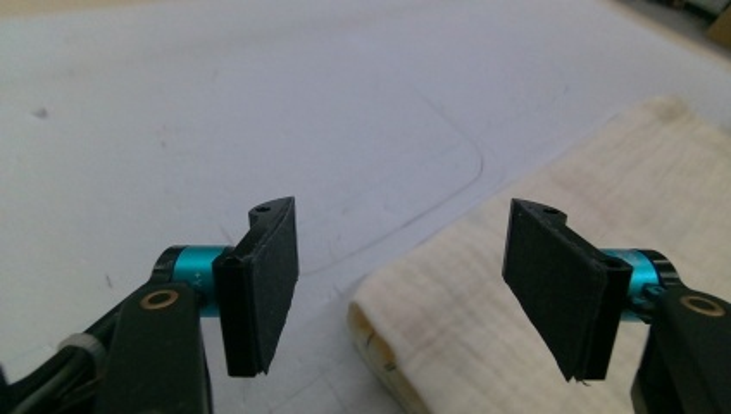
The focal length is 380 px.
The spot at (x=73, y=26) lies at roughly 22 cm from the camera.
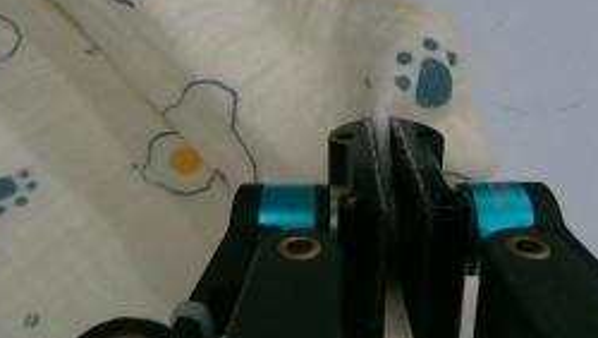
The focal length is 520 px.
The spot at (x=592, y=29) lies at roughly 22 cm from the camera.
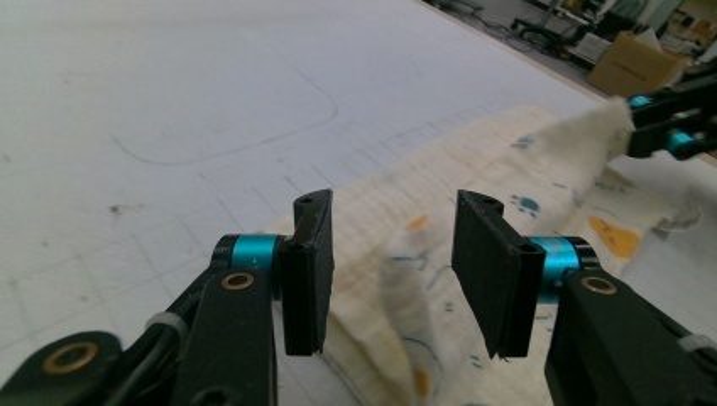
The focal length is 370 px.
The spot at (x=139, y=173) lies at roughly 18 cm from the camera.
